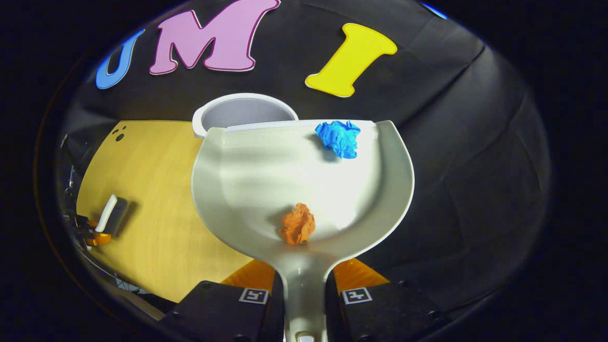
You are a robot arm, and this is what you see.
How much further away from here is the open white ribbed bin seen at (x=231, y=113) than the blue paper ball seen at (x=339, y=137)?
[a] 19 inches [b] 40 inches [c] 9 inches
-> [c]
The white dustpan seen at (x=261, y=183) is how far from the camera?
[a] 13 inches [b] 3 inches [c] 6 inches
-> [c]
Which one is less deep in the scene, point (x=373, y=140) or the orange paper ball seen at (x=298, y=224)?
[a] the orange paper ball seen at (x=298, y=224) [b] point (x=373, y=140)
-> [a]
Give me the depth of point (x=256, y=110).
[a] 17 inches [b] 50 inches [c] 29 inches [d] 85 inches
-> [a]
